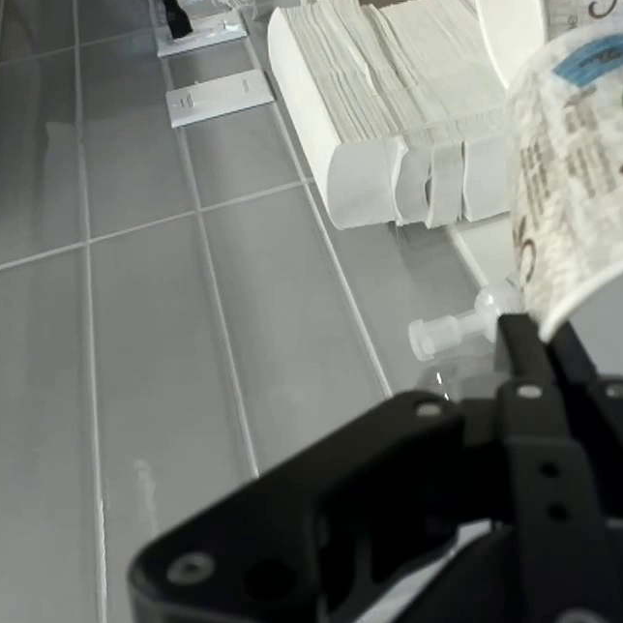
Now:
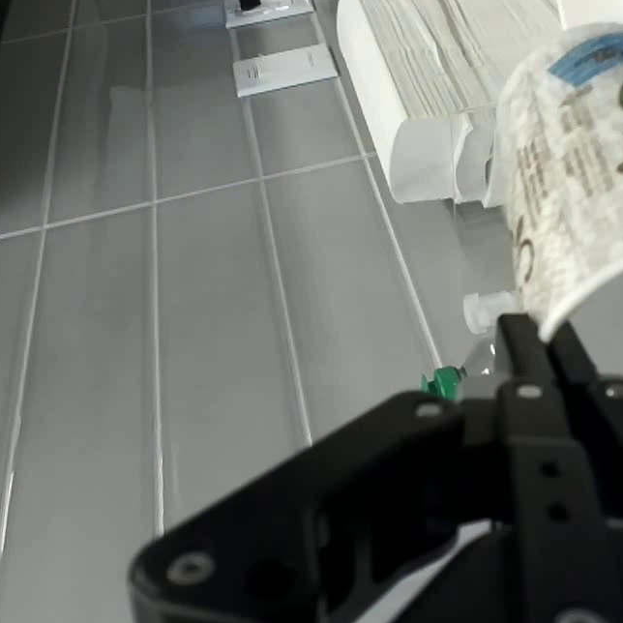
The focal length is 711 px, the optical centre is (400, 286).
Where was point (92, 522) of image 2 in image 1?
[29, 590]
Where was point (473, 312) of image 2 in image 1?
[418, 340]
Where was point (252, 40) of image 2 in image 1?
[185, 68]
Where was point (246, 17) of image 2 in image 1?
[178, 45]
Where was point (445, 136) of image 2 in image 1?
[382, 159]
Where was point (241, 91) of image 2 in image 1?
[175, 121]
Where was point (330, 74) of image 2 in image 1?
[266, 99]
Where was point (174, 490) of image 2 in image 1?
[112, 542]
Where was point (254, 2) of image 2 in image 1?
[186, 29]
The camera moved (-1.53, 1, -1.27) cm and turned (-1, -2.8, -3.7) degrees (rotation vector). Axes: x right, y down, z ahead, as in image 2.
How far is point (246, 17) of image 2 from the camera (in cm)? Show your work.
Match in image 1: (178, 45)
Lens distortion: small
Corrected for the turn = (178, 45) rotated by (1, 2.8, 3.7) degrees = (231, 22)
Disparity in x = 231 - 246 = -15 px
Pixels from centre = 231 - 400 = -169 px
Depth = (focal length * move right - pixels from centre * move ahead) / disparity = (711 * (-1.53) - (-169) * (-1.27)) / (-15) = (-1087.83 - 214.63) / (-15) = -1302.46 / (-15) = 86.8 cm
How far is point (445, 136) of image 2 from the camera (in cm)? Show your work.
Match in image 1: (382, 159)
Lens distortion: small
Corrected for the turn = (382, 159) rotated by (1, 2.8, 3.7) degrees = (425, 146)
Disparity in x = 425 - 445 = -20 px
Pixels from centre = 425 - 400 = 25 px
Depth = (focal length * move right - pixels from centre * move ahead) / disparity = (711 * (-1.53) - 25 * (-1.27)) / (-20) = (-1087.83 - (-31.75)) / (-20) = -1056.08 / (-20) = 52.8 cm
